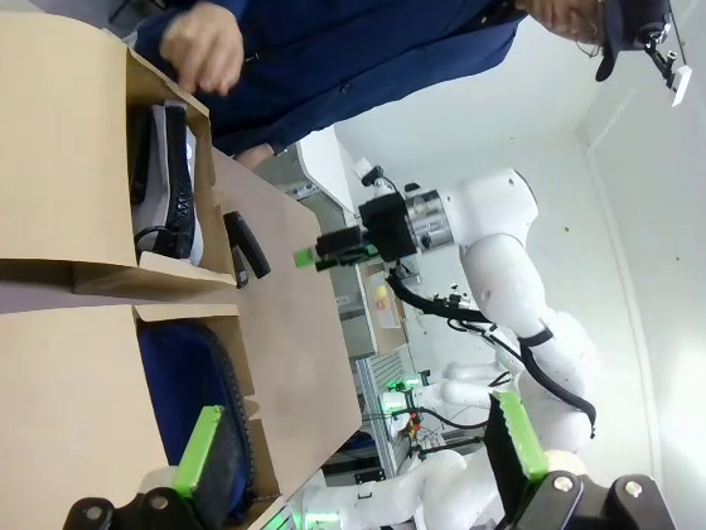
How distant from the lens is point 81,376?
275 mm

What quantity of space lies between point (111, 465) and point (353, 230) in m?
0.435

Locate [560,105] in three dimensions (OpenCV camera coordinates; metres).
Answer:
(1.626, -1.270, 3.207)

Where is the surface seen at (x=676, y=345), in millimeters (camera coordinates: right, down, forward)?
(2254, 534, 2593)

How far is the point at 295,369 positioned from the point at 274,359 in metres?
0.087

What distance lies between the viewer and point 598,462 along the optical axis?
3019 millimetres

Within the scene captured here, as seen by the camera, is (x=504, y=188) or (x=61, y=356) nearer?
(x=61, y=356)

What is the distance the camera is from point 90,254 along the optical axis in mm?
311

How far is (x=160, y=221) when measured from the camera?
0.432 meters

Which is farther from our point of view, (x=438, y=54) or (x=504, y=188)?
(x=438, y=54)

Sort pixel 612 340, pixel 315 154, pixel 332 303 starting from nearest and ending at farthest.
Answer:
1. pixel 332 303
2. pixel 315 154
3. pixel 612 340

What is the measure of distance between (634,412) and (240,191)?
3568 millimetres

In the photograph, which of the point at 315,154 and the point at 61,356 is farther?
the point at 315,154

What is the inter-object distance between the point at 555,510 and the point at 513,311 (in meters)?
0.522

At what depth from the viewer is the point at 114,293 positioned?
1.399ft

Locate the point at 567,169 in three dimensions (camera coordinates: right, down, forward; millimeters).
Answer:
(1816, -820, 3533)

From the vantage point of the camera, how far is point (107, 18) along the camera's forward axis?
1.572m

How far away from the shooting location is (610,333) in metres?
3.214

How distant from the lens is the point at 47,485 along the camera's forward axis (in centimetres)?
21.9

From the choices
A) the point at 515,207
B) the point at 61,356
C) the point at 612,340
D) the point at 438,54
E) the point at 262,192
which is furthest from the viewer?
the point at 612,340

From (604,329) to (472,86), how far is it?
2134 mm

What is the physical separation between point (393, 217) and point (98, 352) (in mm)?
425

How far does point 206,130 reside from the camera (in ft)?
1.867
